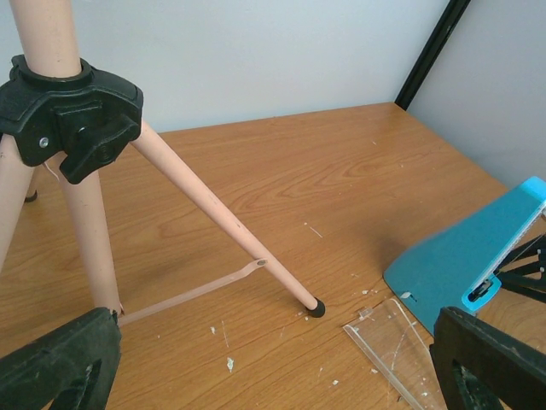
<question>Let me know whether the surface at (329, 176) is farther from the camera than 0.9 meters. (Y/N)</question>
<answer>N</answer>
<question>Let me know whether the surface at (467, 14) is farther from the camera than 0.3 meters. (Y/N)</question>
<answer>Y</answer>
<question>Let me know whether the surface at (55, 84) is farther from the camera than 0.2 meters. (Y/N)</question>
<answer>N</answer>
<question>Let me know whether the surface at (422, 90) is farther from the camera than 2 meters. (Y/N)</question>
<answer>N</answer>
